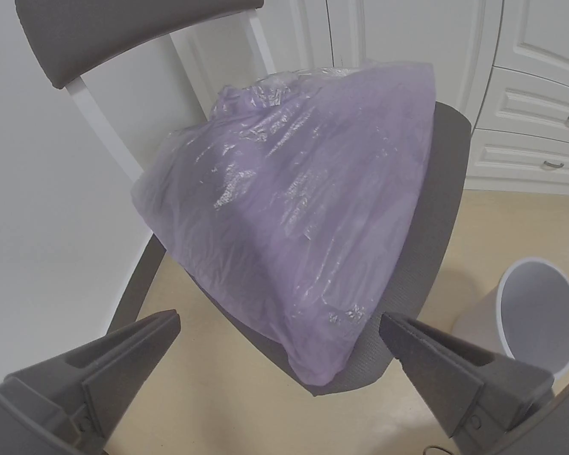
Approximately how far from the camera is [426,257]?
147mm

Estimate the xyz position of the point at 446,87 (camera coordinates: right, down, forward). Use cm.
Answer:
(40.0, -33.1, 40.3)

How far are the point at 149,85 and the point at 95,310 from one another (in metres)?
0.731

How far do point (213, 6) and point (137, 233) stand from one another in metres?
0.666

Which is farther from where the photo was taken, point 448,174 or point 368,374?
point 448,174

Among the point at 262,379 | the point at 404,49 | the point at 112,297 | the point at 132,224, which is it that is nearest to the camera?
the point at 404,49

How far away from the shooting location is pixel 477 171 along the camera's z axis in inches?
22.49

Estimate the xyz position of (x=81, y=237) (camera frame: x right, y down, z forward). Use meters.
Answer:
(-0.535, 0.039, 0.456)

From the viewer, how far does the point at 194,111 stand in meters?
0.813

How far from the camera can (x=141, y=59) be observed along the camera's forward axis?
1.690 ft

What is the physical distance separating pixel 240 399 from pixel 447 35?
3.155 feet

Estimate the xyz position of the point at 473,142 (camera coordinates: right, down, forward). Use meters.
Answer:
(0.558, -0.236, 0.497)

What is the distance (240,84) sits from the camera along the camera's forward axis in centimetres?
50.7

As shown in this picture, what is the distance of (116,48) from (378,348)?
40.9 cm

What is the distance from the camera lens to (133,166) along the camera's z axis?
30.5cm

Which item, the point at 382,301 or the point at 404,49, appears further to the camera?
the point at 404,49

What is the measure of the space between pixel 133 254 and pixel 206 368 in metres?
0.415

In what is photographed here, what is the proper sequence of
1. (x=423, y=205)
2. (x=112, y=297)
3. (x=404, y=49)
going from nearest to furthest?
(x=423, y=205)
(x=404, y=49)
(x=112, y=297)

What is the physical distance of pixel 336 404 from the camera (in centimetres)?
42.4

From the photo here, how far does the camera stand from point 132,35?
18.6 centimetres

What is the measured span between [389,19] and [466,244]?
2.086 ft

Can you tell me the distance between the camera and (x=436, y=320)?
47.7 cm
